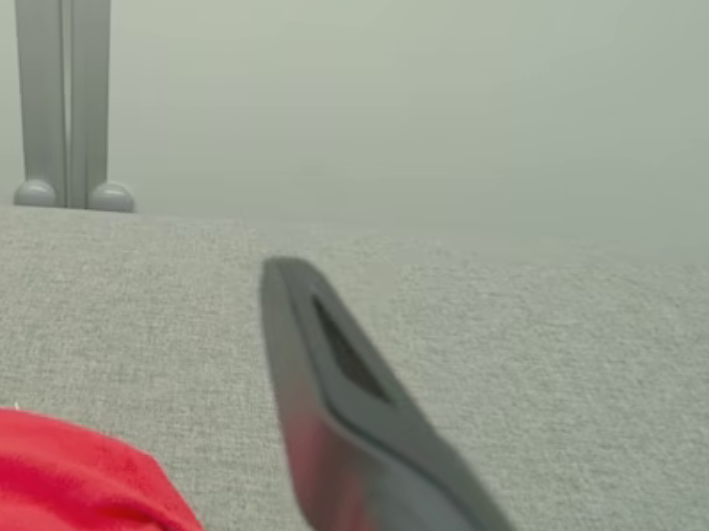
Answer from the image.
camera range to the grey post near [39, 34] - 66 centimetres.
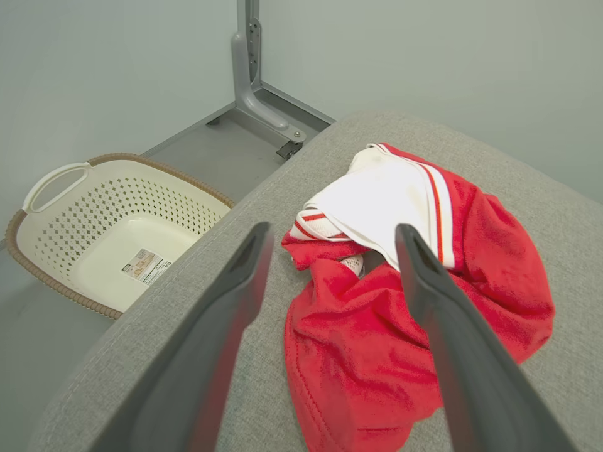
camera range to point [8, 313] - 51 centimetres.
